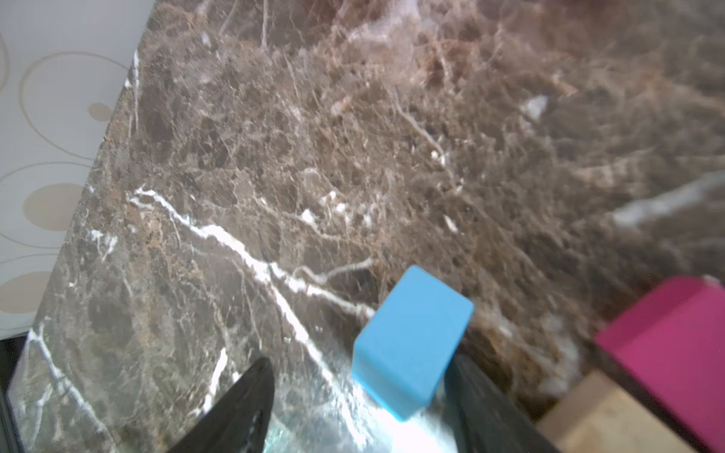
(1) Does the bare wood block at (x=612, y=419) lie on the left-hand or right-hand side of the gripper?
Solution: right
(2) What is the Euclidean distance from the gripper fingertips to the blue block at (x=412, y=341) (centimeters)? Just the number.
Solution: 2.2
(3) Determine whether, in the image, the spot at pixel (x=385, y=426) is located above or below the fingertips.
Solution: below
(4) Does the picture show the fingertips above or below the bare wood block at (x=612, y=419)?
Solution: above
